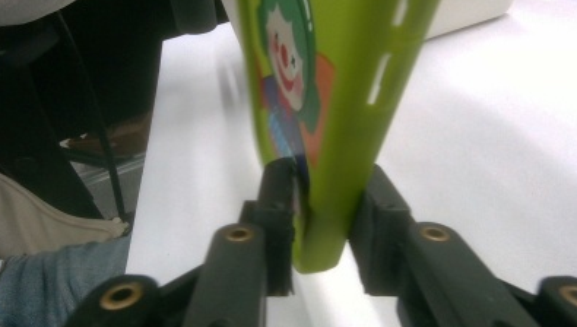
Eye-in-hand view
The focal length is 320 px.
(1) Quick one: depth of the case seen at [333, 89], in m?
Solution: Close to 0.065m.
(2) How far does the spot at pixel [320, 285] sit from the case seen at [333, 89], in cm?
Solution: About 12.8cm, straight-line.
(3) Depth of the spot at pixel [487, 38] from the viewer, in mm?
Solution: Roughly 290mm.
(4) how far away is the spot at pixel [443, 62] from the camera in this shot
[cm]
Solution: Roughly 28.0cm.
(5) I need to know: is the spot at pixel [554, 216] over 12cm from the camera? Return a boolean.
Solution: true
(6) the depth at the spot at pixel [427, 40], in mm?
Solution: Approximately 312mm.
